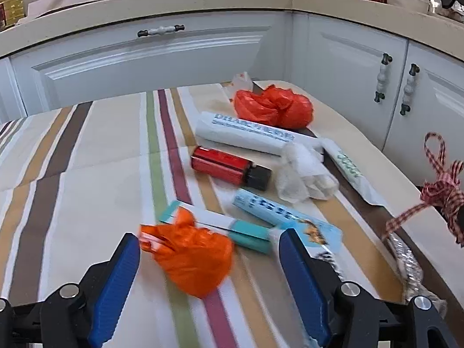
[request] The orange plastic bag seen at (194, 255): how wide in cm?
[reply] roughly 3.6 centimetres
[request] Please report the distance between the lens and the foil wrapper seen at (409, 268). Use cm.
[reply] roughly 13.1 centimetres
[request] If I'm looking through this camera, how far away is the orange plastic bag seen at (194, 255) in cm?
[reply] roughly 13.9 centimetres
